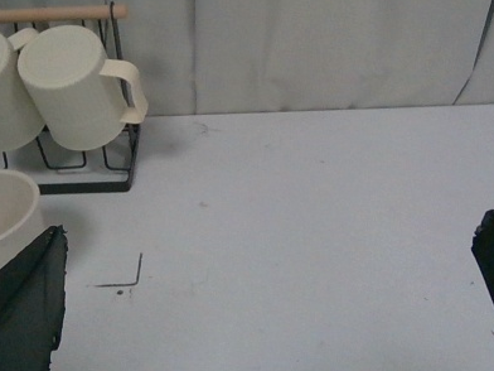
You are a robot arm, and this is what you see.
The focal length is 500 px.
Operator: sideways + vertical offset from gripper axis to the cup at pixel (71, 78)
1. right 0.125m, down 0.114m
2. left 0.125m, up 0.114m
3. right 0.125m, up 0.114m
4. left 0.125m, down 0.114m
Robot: 4
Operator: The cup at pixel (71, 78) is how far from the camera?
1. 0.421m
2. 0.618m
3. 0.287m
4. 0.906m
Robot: 1
